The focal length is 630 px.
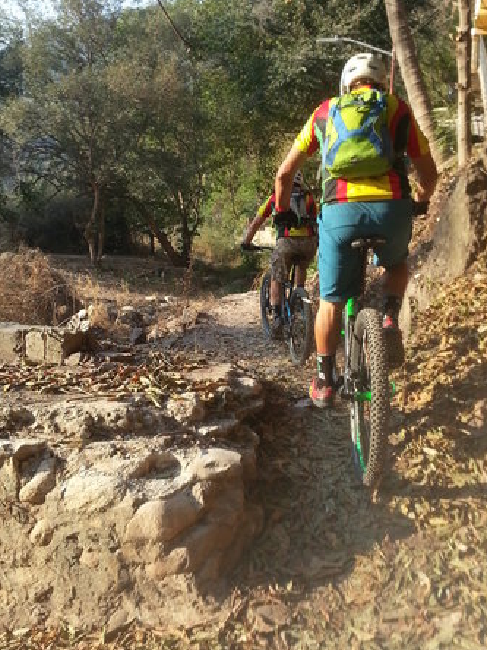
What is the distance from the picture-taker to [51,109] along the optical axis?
16902 millimetres

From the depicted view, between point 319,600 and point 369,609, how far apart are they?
210mm

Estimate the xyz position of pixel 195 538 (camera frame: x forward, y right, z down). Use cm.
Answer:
(277, -21, 94)

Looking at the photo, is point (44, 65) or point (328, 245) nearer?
point (328, 245)

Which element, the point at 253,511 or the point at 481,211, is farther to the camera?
the point at 481,211

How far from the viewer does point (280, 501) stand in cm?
321

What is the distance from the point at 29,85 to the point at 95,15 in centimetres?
290

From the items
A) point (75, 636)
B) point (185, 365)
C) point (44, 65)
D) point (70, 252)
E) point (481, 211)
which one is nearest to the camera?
point (75, 636)

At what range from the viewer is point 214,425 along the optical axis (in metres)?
3.30

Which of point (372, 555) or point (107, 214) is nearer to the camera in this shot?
point (372, 555)

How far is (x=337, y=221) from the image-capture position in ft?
10.2

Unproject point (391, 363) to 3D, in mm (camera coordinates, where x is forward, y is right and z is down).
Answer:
(3056, 711, 188)

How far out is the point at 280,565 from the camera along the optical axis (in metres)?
2.83

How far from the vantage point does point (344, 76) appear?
336 cm

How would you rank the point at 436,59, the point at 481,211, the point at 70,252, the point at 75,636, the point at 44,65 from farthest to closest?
the point at 436,59
the point at 70,252
the point at 44,65
the point at 481,211
the point at 75,636

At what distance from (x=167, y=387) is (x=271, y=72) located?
16.5 meters

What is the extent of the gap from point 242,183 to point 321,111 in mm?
22950

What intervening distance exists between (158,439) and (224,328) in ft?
12.7

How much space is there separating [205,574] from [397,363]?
1.34 m

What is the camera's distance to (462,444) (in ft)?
10.6

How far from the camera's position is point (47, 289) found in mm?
8159

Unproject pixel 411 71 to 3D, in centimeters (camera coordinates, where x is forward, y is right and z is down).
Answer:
(862, 227, -343)

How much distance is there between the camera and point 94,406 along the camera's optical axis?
3313mm
